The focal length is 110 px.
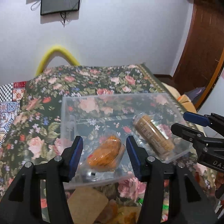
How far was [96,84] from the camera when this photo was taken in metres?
0.404

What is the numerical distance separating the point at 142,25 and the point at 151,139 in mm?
1491

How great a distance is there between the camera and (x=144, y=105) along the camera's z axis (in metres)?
0.265

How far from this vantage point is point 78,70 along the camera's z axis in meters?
0.500

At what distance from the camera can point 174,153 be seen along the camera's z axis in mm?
223

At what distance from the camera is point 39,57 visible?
866 mm

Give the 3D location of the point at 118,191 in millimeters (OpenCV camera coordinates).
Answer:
(15, 149, 157)

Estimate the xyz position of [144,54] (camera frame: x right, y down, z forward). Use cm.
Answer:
(50.8, -88.0, 139.9)

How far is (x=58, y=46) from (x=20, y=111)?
38.82 inches

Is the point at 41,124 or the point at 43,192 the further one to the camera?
the point at 41,124

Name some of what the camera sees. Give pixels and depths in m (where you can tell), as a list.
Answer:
- brown pack [86, 203]
- biscuit roll [154, 138]: 0.215 m
- orange snack bag [106, 157]: 0.150 m
- clear plastic bin [113, 96]

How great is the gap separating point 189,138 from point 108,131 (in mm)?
171

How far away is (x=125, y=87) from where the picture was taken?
0.410 metres

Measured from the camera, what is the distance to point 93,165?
148 millimetres

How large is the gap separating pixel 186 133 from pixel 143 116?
0.123 m

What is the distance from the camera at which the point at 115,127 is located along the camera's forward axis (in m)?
0.251

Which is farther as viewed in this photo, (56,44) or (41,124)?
(56,44)
